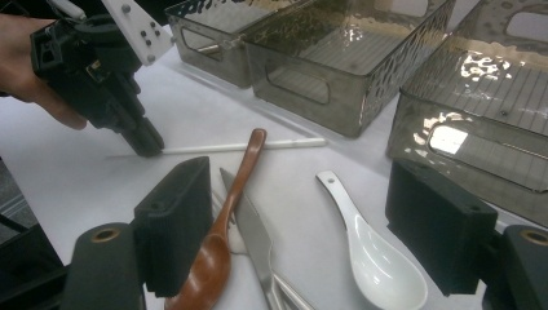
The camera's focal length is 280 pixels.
**Question:** Find the distance between point (x=190, y=38) and the camera.
[A] 234 mm
[B] 660 mm
[C] 393 mm
**Answer:** [C] 393 mm

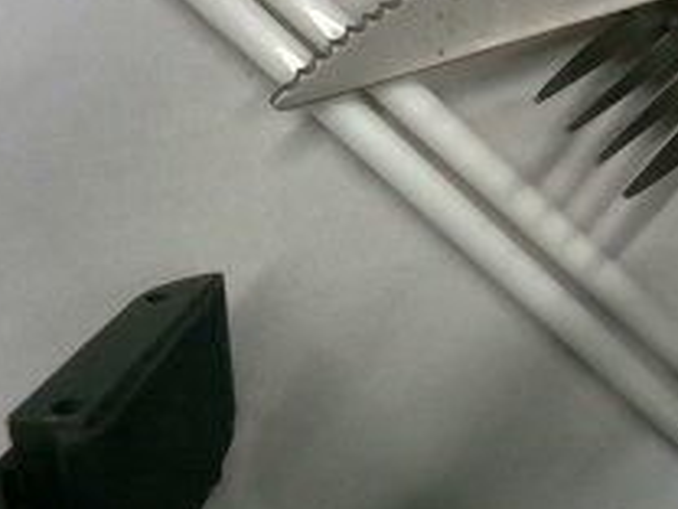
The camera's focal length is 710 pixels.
**Question:** Find the distance between point (x=383, y=500) and the camera.
[A] 53 mm
[B] 107 mm
**Answer:** [B] 107 mm

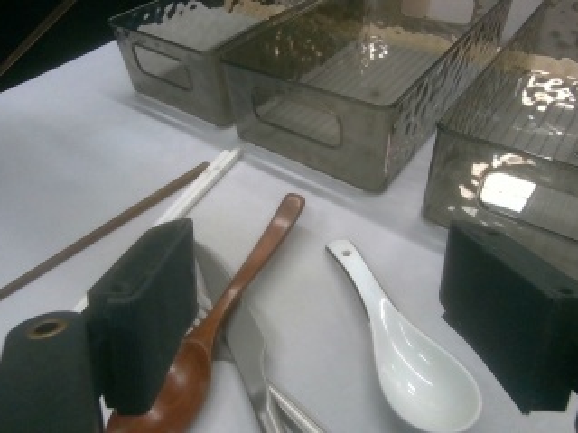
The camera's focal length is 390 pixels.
**Question:** Find the distance between point (x=425, y=55) and the camera.
[A] 261 mm
[B] 448 mm
**Answer:** [B] 448 mm

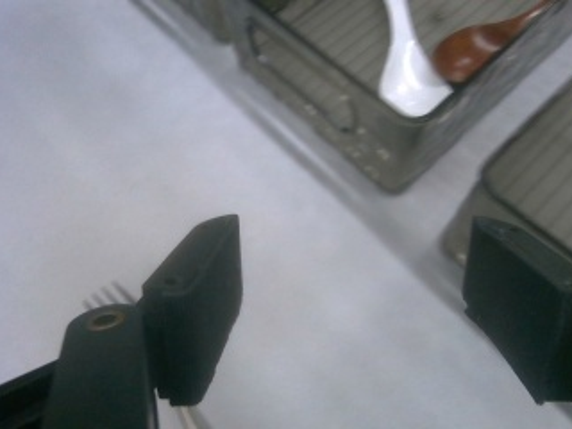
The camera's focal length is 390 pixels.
**Question:** Find the distance between point (x=202, y=379) and the camera.
[A] 75 mm
[B] 117 mm
**Answer:** [A] 75 mm

